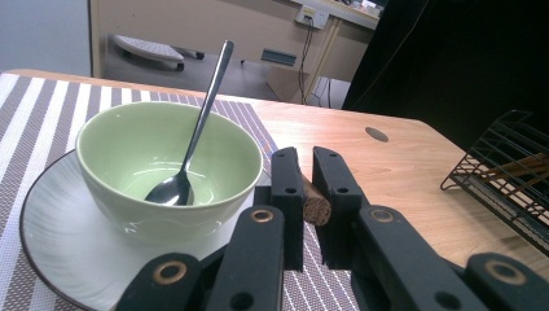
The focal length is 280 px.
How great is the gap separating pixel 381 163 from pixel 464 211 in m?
0.133

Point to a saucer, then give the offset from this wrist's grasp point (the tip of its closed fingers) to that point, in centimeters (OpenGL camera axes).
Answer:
[57, 239], offset (-14.6, -4.5, -6.1)

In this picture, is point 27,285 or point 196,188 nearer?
point 27,285

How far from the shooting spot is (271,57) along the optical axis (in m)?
1.580

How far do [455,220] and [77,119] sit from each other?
477 mm

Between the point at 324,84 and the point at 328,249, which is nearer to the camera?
the point at 328,249

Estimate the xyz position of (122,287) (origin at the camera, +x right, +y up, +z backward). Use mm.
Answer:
(-94, -81, -171)

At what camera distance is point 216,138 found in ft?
0.814

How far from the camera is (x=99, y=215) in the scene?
20.2 centimetres

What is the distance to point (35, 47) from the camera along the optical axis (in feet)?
3.745

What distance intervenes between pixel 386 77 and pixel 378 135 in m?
1.109

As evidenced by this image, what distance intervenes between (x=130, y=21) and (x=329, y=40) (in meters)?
1.042

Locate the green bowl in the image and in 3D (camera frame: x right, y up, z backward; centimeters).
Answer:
(168, 161), at (-9.2, -0.5, -24.3)

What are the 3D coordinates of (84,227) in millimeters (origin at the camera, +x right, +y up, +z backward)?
(-131, -49, -191)

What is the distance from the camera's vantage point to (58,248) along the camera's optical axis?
0.171m

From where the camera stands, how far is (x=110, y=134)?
20.0 cm

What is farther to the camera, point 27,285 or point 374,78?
point 374,78

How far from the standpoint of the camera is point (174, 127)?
23.9cm

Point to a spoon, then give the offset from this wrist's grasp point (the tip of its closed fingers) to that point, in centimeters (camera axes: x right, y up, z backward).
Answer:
(196, 144), offset (-7.5, 1.7, -11.9)

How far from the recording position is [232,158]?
0.794ft
